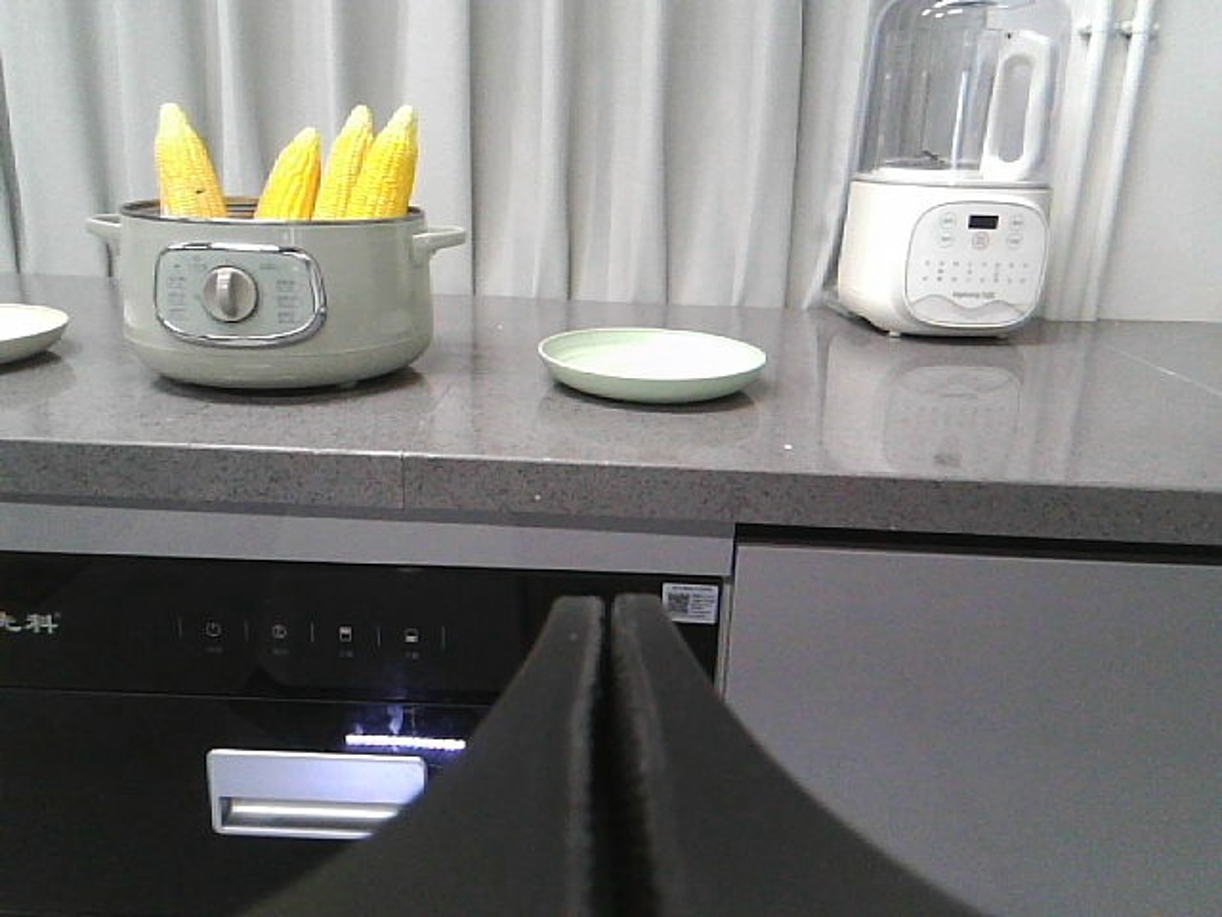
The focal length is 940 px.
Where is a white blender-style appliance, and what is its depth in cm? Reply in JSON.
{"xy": [944, 253], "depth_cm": 99.8}
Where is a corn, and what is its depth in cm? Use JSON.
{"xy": [188, 182], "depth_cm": 78.1}
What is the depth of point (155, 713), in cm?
69.9
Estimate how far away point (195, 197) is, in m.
0.780
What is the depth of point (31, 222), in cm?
121.2
